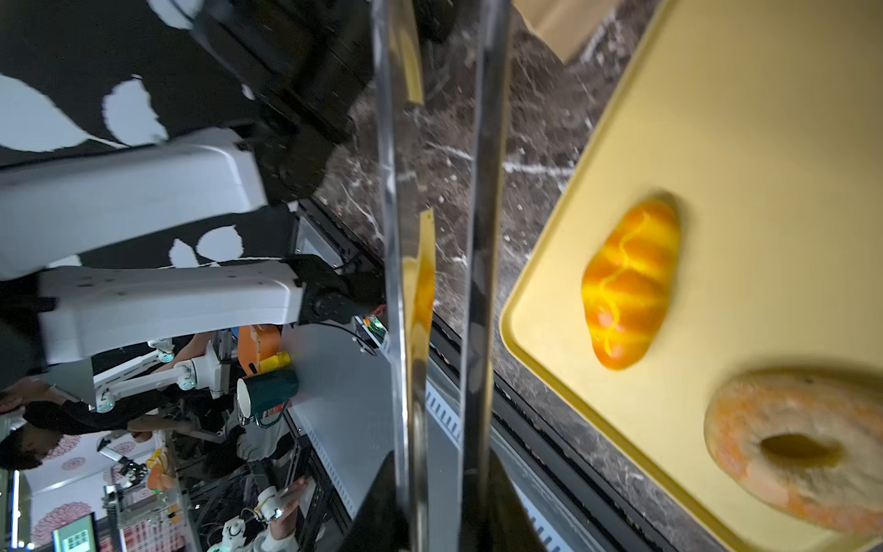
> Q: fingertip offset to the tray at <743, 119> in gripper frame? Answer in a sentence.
It's 206 millimeters to the right, 87 millimeters up and 173 millimeters forward.
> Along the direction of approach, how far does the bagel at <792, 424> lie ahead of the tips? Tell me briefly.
The bagel at <792, 424>: 71 millimeters.
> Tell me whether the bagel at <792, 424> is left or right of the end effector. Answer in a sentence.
I'd say right.
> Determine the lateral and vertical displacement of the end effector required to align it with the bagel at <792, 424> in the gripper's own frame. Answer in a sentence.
The alignment correction needed for the bagel at <792, 424> in the end effector's frame is 215 millimeters to the right and 67 millimeters down.
